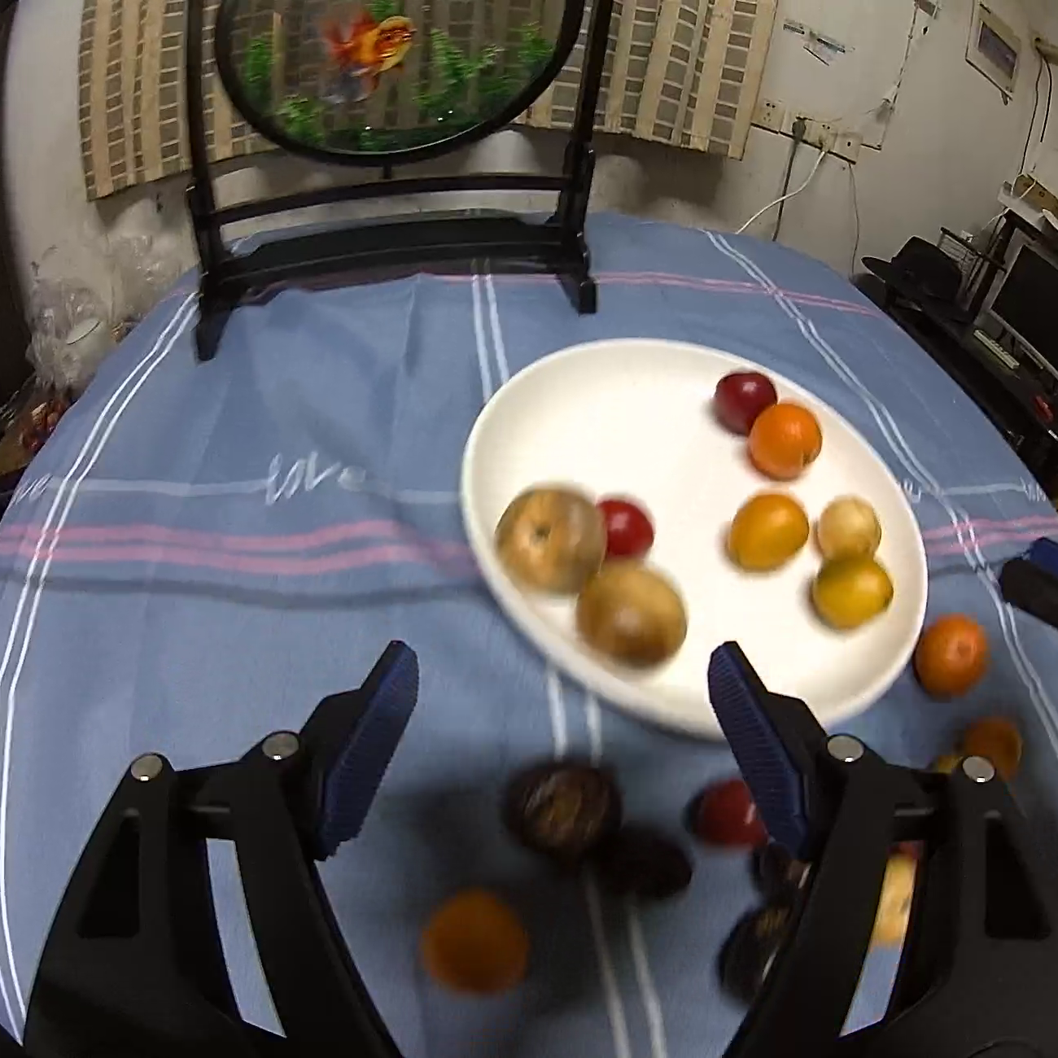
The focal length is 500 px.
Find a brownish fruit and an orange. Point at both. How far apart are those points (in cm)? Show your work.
Brownish fruit: pixel (549, 531), depth ≈ 19.7 cm
Orange: pixel (951, 655), depth ≈ 19.2 cm
Gap across the image ≈ 21.6 cm
Depth gap = 19.7 − 19.2 = 0.5 cm
Straight-line distance = √(gap across the image² + depth gap²) = √(21.6² + 0.5²) = 21.6 cm
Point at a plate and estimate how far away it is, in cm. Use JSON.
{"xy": [617, 417], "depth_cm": 29.9}
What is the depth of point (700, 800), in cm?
16.9
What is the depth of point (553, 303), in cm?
41.8
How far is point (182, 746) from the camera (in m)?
0.15
